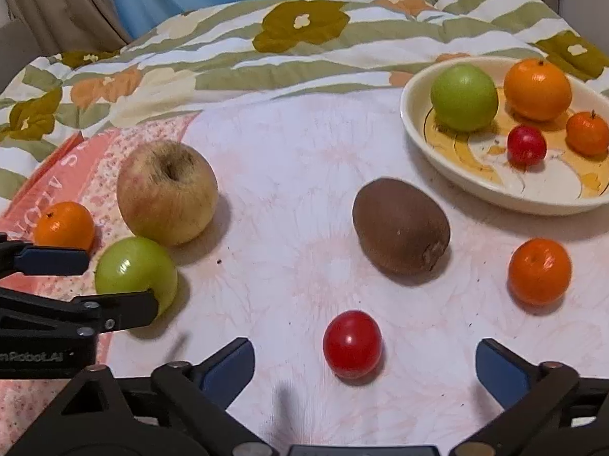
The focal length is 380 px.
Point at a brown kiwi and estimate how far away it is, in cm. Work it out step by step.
Location: (403, 231)
Opposite edges: (372, 262), (423, 192)
Size in the image = √((423 − 372)² + (262 − 192)²) = 87 px
Actual size ≈ 5.0 cm
Depth = focal length × actual size ÷ size in the image = 380 × 5.0 ÷ 87 = 21.8 cm
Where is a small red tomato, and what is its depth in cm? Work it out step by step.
Location: (352, 340)
Opposite edges: (339, 315), (366, 374)
Size in the image = √((366 − 339)² + (374 − 315)²) = 65 px
Actual size ≈ 3.2 cm
Depth = focal length × actual size ÷ size in the image = 380 × 3.2 ÷ 65 = 18.7 cm
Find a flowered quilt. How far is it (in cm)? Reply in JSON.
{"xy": [248, 49], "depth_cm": 82.1}
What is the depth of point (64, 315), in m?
0.119
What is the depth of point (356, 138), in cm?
30.1
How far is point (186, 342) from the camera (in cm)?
20.7
